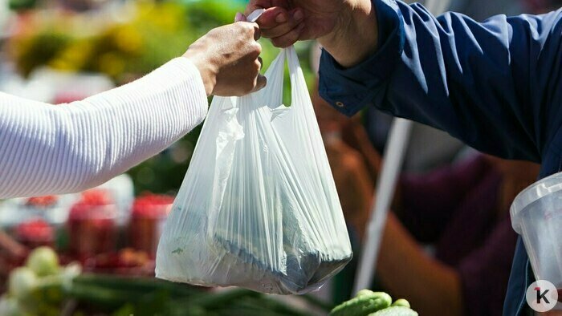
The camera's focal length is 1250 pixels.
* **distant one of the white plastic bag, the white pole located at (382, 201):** white pole
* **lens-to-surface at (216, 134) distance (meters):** 1.81
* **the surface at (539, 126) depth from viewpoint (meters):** 1.89
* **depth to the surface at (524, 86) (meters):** 1.90
